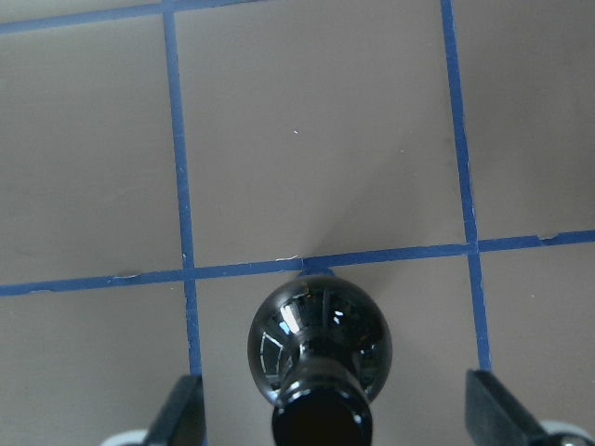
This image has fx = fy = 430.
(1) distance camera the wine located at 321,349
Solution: 17.7 centimetres
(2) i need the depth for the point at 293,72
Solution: 37.6 centimetres
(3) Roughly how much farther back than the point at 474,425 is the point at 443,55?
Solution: 23.0 centimetres
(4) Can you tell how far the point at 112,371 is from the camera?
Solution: 37.1 centimetres
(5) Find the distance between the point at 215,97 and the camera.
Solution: 37.8 centimetres
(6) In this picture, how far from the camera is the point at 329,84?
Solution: 37.3 centimetres
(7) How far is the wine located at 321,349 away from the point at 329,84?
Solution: 26.1 centimetres
